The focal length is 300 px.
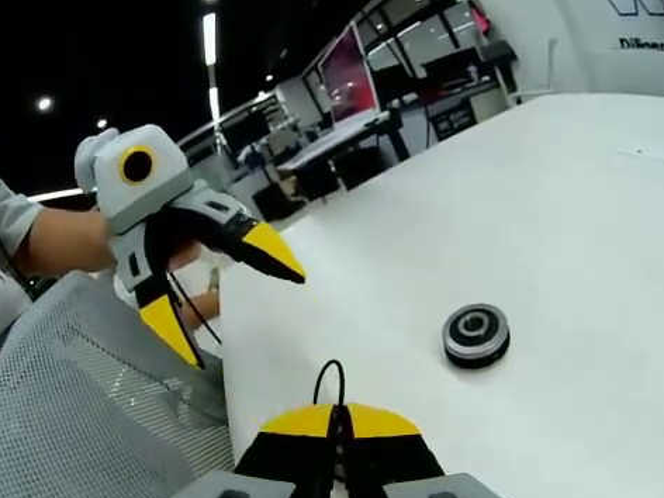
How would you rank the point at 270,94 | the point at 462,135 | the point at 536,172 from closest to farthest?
the point at 536,172
the point at 462,135
the point at 270,94

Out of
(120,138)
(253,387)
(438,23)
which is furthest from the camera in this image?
(438,23)

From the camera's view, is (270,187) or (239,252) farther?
(270,187)

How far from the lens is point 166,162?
7.45 inches

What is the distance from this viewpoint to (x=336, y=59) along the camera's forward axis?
0.687 metres

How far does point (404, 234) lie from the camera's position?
1.124ft

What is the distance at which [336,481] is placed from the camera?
0.126m

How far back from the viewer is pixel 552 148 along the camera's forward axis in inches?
14.44

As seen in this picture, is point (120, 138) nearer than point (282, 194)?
Yes

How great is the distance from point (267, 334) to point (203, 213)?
0.148 m

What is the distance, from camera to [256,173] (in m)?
3.537

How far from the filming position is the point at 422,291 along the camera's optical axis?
0.781 ft

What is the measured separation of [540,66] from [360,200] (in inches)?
84.25

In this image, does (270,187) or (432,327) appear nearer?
(432,327)

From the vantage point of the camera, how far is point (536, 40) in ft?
4.431

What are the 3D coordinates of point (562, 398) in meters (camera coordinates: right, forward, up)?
(0.118, 0.105, -0.077)

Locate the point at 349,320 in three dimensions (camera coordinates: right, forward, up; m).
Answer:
(0.015, 0.251, -0.061)

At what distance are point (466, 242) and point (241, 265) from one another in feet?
1.277

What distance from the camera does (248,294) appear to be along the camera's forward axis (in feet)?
1.297

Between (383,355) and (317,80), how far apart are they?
5.638 meters

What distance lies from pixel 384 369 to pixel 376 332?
0.127ft

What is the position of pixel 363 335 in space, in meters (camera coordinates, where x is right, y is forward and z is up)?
(0.025, 0.226, -0.068)

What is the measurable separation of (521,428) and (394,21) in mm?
4413
